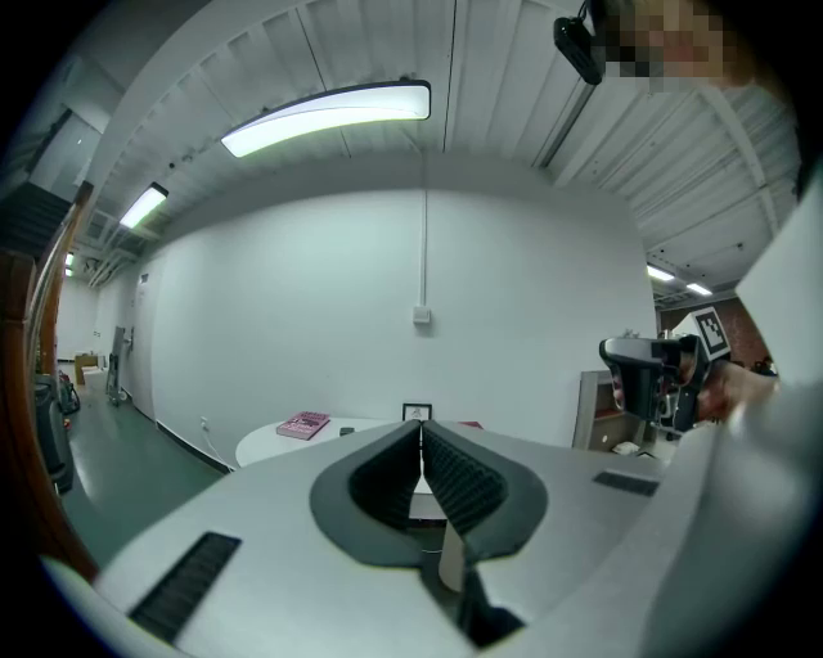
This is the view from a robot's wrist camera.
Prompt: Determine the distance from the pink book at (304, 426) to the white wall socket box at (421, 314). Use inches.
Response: 30.8 in

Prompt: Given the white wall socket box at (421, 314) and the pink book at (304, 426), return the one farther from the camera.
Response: the white wall socket box

